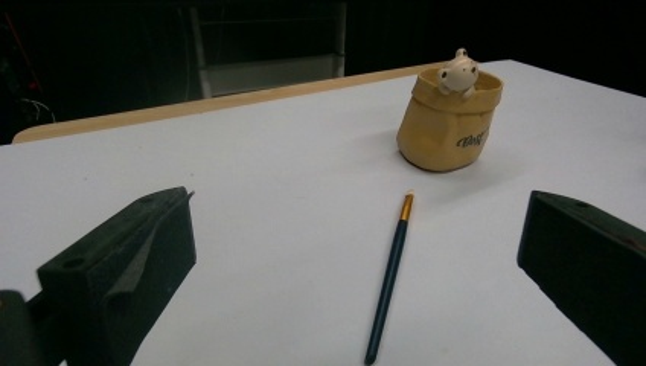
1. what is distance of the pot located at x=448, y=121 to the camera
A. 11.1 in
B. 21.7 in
A
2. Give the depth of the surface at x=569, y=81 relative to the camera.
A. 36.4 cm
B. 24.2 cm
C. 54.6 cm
C
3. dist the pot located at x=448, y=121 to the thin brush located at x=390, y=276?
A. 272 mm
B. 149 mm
B
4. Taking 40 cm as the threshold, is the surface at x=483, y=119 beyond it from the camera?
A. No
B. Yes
A
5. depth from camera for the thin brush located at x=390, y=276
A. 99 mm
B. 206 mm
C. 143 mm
B
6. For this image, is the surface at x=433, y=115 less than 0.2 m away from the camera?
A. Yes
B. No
B
